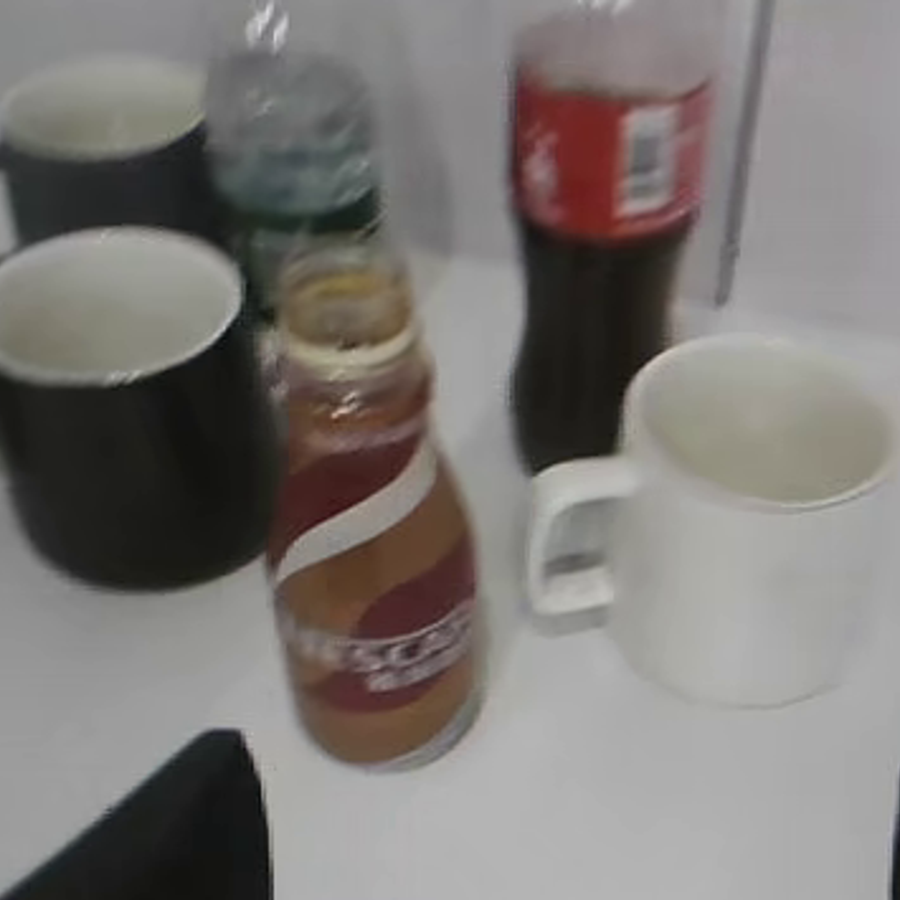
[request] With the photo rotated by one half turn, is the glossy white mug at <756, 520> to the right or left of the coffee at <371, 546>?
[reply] Left.
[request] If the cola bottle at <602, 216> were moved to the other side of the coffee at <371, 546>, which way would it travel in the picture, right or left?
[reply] Left.
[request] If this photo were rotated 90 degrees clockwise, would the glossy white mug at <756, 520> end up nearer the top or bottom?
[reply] Bottom.
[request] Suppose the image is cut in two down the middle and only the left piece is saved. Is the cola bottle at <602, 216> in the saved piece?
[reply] No.
